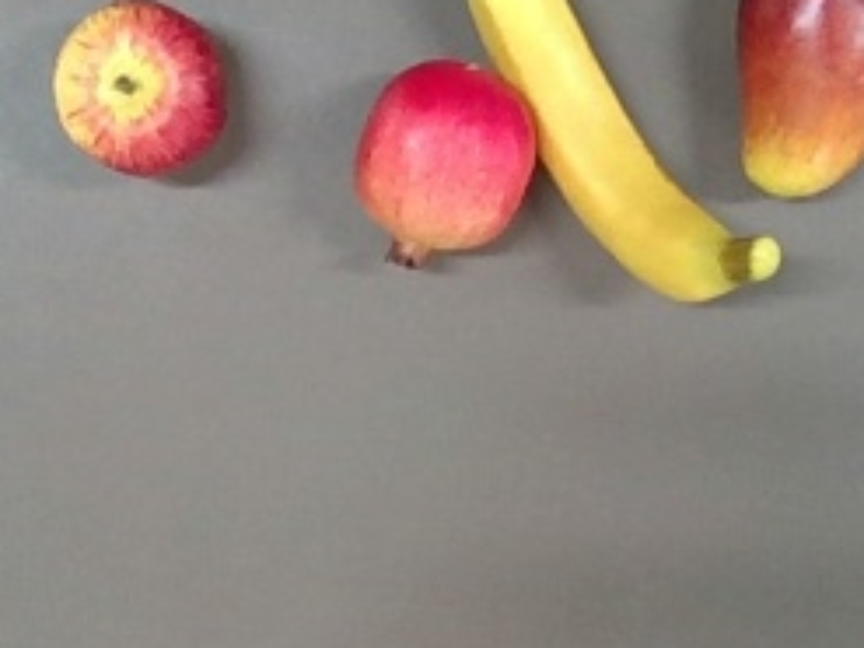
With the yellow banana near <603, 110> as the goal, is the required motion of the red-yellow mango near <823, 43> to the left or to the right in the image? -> Left
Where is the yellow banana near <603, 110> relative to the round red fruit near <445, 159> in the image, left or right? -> Right
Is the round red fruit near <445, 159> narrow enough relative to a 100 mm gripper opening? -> Yes
